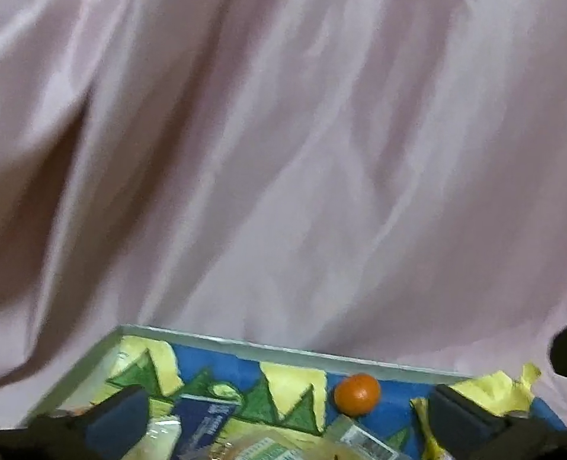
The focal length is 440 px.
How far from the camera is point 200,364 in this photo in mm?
336

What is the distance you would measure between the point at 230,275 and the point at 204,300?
30 millimetres

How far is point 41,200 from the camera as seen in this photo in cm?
23.3

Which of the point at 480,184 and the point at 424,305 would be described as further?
the point at 424,305

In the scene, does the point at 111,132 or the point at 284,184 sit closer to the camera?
the point at 111,132

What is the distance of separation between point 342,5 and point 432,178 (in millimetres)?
158

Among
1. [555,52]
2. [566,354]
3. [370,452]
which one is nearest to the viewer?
[566,354]

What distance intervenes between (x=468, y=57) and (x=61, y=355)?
39.2cm

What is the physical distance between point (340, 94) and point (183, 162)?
0.13 metres

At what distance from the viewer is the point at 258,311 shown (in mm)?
361

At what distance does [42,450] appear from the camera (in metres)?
0.07

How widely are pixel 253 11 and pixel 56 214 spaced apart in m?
0.22

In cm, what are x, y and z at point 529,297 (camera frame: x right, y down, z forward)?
(27.9, 7.0, 44.2)

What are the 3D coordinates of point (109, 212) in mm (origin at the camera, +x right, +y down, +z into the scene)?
(-125, -15, 301)

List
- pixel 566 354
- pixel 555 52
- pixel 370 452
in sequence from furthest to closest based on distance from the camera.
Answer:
pixel 555 52 → pixel 370 452 → pixel 566 354

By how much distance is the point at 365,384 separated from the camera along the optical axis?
31.5 centimetres

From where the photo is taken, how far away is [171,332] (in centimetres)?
33.9

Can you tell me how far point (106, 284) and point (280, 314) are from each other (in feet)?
0.48

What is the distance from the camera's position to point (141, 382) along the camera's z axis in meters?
0.32

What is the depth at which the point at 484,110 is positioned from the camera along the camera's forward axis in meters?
0.33

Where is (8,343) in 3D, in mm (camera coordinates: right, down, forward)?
(-191, 73, 257)

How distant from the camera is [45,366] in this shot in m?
0.28

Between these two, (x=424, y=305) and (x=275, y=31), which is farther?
(x=424, y=305)
